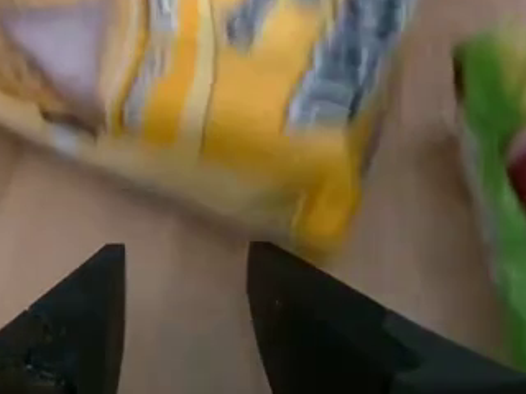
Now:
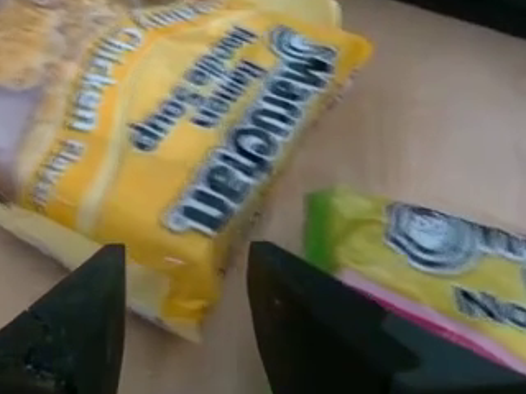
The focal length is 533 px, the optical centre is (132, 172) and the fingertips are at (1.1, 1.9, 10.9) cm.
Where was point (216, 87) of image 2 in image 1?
out of view
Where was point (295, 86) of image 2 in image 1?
out of view
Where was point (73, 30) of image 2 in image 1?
out of view
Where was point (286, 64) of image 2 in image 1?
out of view
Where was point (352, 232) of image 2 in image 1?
out of view
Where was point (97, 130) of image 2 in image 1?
[183, 28]
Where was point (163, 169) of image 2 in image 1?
[270, 57]
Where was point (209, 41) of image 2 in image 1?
out of view
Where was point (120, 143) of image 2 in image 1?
[213, 38]
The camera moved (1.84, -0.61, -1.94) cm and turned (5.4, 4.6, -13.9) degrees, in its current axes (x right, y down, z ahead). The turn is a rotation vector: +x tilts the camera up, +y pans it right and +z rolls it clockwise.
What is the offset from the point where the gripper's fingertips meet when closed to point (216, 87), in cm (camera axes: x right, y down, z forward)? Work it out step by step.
Same point in image 1: out of view, so can't triangulate
Depth ≈ 15.1 cm
Right of the camera = (x - centre x) · depth / focal length = (216 - 132) · 15.1 / 533 = 2.4 cm
Down from the camera = (y - centre y) · depth / focal length = (87 - 172) · 15.1 / 533 = -2.4 cm
Offset = (right, down, depth) - fingertips = (2.4, -2.4, 15.1) - (1.1, 1.9, 10.9) = (1.3, -4.3, 4.2) cm
Between the fingers? no
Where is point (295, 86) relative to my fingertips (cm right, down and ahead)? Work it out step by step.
Same point in image 1: out of view, so can't triangulate
Depth ≈ 15.5 cm
Right of the camera = (x - centre x) · depth / focal length = (295 - 132) · 15.5 / 533 = 4.7 cm
Down from the camera = (y - centre y) · depth / focal length = (86 - 172) · 15.5 / 533 = -2.5 cm
Offset = (right, down, depth) - fingertips = (4.7, -2.5, 15.5) - (1.1, 1.9, 10.9) = (3.6, -4.4, 4.6) cm
Between the fingers? no
